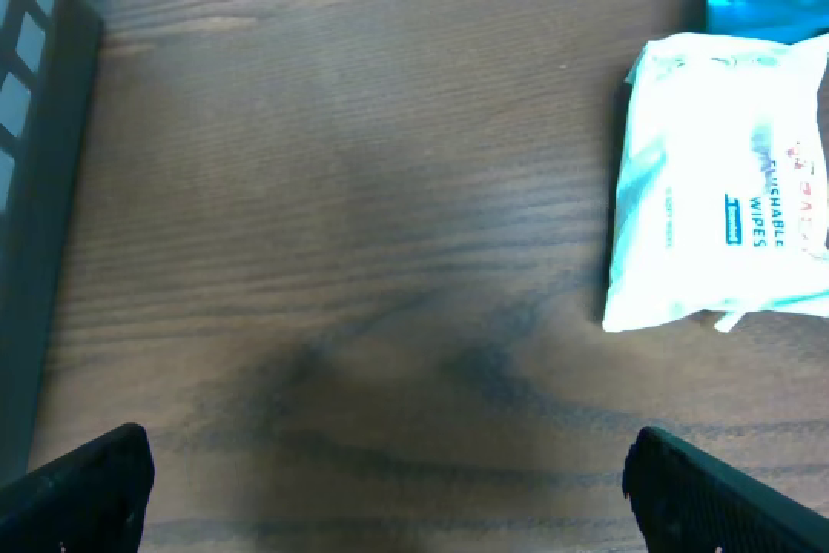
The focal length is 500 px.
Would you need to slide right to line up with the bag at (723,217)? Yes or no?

Yes.

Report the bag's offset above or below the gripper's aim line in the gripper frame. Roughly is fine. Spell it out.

Up two centimetres.

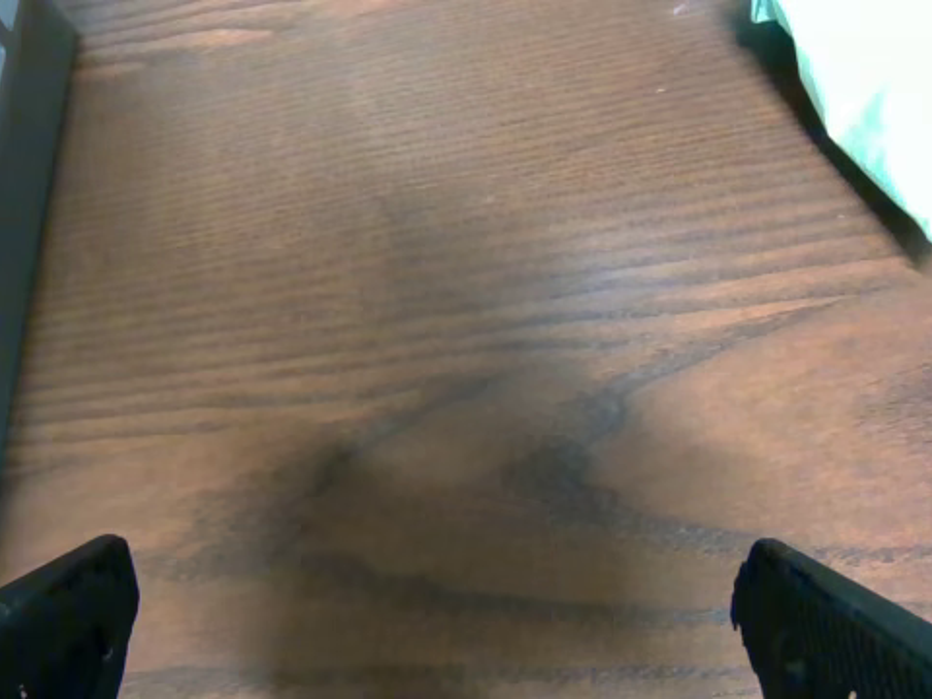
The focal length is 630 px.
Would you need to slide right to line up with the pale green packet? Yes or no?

Yes.

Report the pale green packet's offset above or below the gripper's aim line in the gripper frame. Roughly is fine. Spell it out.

Up seven centimetres.

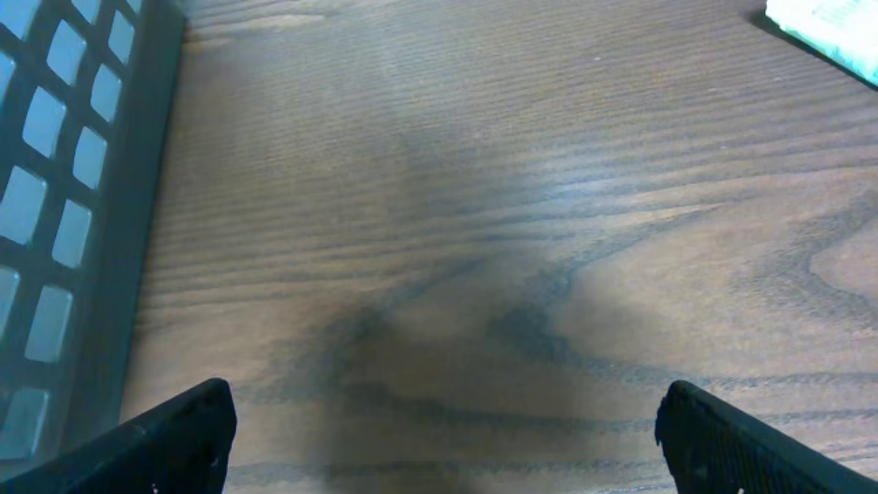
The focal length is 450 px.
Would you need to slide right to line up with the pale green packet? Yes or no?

Yes.

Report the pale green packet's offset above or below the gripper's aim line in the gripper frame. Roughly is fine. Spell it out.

Up seven centimetres.

